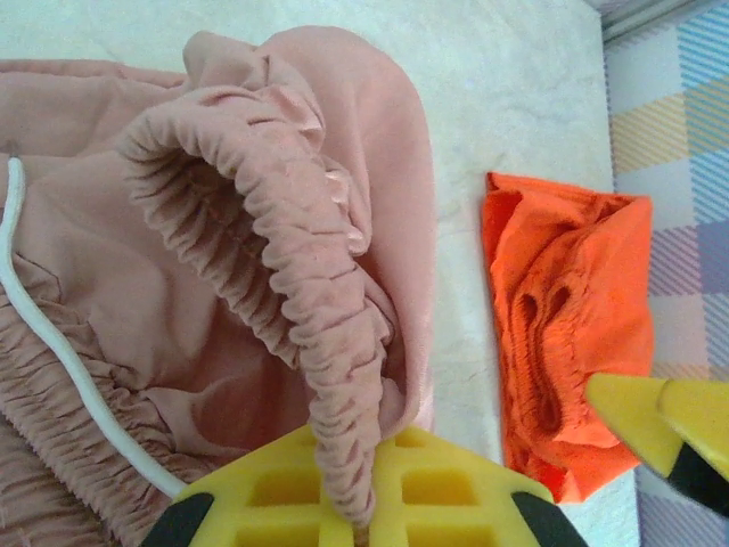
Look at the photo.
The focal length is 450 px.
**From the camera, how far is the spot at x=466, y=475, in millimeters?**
68 mm from the camera.

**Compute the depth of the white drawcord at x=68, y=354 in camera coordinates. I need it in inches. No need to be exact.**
Somewhere near 6 in.

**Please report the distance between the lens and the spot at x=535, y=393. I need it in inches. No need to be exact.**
Depth: 16 in.

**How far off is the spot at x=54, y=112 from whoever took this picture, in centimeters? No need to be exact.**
That's 19 cm.

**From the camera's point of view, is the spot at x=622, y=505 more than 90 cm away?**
No

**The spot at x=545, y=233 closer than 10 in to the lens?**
No

